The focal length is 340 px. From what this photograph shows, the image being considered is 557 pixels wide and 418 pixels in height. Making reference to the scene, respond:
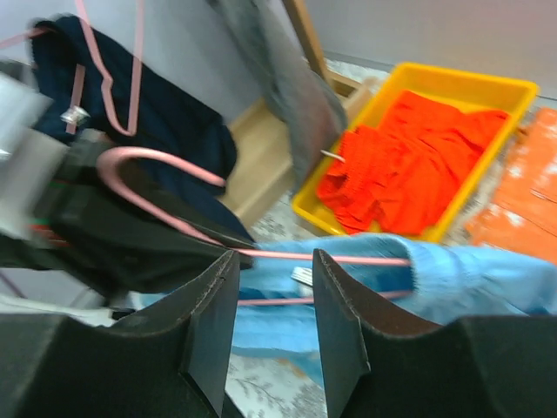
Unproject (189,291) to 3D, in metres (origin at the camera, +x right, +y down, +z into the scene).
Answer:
(-0.025, 0.022, 0.096)

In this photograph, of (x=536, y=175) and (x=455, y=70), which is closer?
(x=536, y=175)

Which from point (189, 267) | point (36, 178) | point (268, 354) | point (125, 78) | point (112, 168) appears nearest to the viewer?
point (36, 178)

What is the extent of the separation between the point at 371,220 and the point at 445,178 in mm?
134

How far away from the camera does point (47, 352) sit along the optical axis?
0.032m

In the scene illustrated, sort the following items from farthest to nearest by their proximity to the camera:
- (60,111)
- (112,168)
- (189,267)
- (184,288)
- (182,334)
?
(60,111), (189,267), (112,168), (184,288), (182,334)

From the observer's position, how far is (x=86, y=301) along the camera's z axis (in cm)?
87.0

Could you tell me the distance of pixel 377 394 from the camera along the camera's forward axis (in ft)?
0.194

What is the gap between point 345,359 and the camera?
0.073 meters

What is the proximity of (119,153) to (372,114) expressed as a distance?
0.559m

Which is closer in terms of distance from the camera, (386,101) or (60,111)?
(60,111)

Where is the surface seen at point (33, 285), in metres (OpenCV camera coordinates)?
(-0.560, 0.165, 0.772)

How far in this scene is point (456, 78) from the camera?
0.612m

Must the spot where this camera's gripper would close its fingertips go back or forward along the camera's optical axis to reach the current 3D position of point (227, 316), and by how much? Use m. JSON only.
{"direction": "back", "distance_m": 0.036}

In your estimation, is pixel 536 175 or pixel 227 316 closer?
pixel 227 316

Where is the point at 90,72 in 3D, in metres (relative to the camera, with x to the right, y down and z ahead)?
(-0.298, -0.222, 0.536)

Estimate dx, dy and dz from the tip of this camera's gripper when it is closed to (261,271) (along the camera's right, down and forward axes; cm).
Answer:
(-1.4, 3.2, 14.8)

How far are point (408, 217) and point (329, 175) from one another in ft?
0.496

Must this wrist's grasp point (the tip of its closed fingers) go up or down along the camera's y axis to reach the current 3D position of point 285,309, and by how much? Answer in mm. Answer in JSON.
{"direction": "down", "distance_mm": 65}

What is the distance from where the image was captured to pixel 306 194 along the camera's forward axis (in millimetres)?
621

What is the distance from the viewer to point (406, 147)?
0.550 meters

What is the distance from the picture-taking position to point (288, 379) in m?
0.535

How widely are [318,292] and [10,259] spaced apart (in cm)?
21.3

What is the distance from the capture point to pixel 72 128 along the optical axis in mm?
497

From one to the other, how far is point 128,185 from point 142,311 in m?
0.138

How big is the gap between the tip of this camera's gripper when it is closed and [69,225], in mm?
109

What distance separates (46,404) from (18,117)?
149 mm
